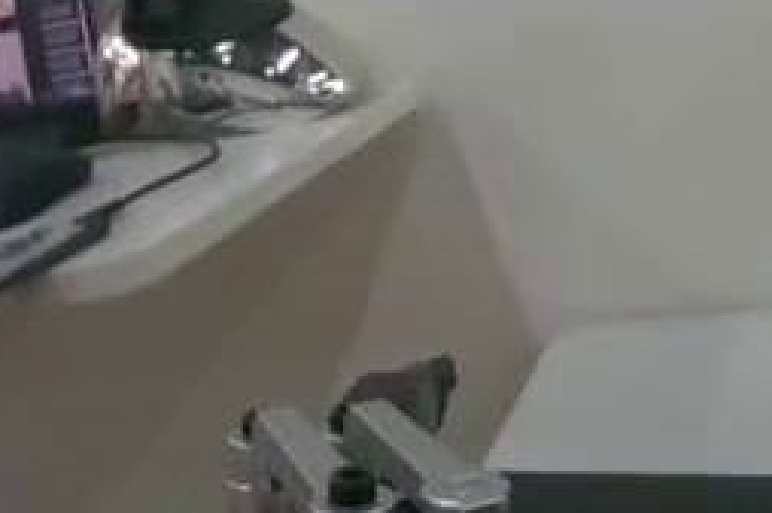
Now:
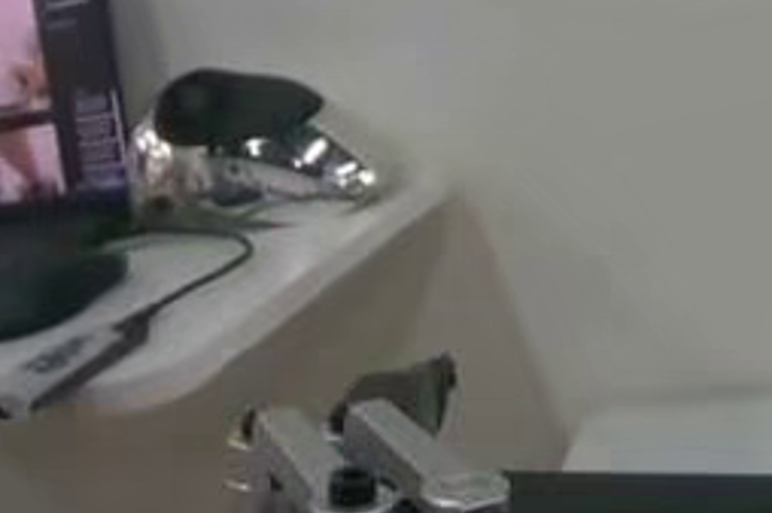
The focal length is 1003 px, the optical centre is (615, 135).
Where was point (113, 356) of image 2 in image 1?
[76, 247]
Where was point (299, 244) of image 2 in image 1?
[267, 148]
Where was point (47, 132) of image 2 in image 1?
[12, 39]
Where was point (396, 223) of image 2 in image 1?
[368, 128]
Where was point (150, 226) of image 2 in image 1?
[119, 133]
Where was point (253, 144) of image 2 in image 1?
[223, 49]
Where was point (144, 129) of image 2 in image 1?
[111, 36]
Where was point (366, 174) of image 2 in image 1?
[337, 82]
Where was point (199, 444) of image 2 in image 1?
[173, 356]
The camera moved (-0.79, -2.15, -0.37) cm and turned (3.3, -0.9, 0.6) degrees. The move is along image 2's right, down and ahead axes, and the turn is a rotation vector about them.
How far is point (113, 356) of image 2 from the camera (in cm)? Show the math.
Match in image 1: (76, 247)
Lens distortion: small
With the camera's turn undone = (76, 247) rotated by (-3.3, 0.9, -0.6) degrees = (93, 310)
Shift in y = 310 − 356 = -46 px
Pixels from centre = 310 − 135 = 175 px
Depth = (focal length × move down − pixels from centre × move ahead) ÷ shift = (1003 × (-2.15) − 175 × (-0.37)) ÷ (-46) = (-2156.45 − (-64.75)) ÷ (-46) = -2091.7 ÷ (-46) = 45.5 cm
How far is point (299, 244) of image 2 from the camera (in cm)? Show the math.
Match in image 1: (267, 148)
Lens distortion: small
With the camera's turn undone = (267, 148) rotated by (-3.3, 0.9, -0.6) degrees = (284, 209)
Shift in y = 209 − 244 = -35 px
Pixels from centre = 209 − 135 = 74 px
Depth = (focal length × move down − pixels from centre × move ahead) ÷ shift = (1003 × (-2.15) − 74 × (-0.37)) ÷ (-35) = (-2156.45 − (-27.38)) ÷ (-35) = -2129.07 ÷ (-35) = 60.8 cm
